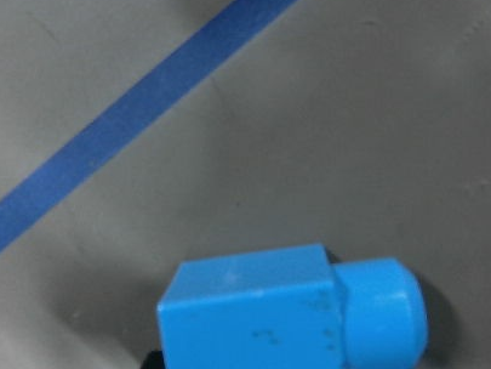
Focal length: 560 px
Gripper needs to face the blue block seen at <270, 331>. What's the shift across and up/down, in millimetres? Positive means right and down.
-20, -27

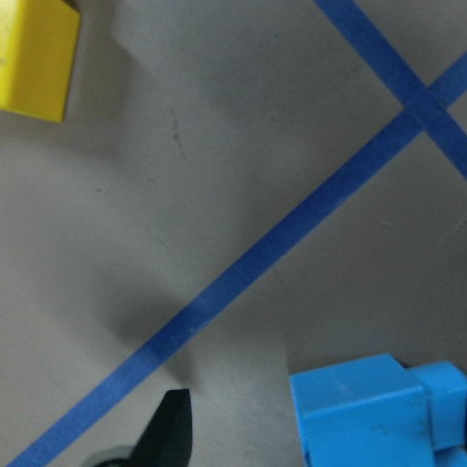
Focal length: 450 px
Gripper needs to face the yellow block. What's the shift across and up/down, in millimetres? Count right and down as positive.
-88, -118

